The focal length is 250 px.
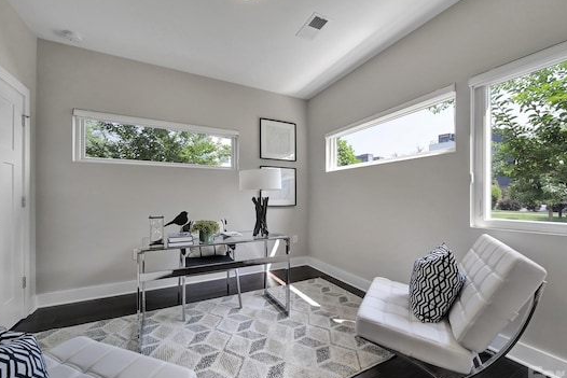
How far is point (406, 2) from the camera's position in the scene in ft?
6.80

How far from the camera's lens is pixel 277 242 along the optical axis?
145 inches

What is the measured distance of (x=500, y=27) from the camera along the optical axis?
1.79m

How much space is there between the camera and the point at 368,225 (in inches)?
112

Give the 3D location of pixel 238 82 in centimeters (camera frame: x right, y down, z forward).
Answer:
(-60, -145, 351)

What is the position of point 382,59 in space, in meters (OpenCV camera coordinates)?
(1.09, -1.41, 2.74)

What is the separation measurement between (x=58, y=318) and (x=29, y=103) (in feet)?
6.57

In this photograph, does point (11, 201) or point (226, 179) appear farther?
point (226, 179)

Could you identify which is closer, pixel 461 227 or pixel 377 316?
pixel 377 316

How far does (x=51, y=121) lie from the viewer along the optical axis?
266cm

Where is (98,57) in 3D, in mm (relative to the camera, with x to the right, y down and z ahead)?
(-1997, -1419, 2873)

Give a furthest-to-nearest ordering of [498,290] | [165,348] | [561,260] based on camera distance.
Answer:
[165,348], [561,260], [498,290]

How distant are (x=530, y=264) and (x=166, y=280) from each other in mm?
3321

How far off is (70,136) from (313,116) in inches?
118

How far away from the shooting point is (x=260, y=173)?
7.96 ft

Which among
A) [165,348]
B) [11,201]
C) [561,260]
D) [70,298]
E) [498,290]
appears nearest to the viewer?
[498,290]

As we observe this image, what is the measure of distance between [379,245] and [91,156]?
335cm

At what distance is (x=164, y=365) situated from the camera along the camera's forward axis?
1091 mm

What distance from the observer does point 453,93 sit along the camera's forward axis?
2.07m

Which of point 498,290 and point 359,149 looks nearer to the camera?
point 498,290

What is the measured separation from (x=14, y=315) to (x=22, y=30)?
8.19 feet

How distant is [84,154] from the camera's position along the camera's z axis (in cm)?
285

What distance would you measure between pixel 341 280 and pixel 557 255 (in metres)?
2.12
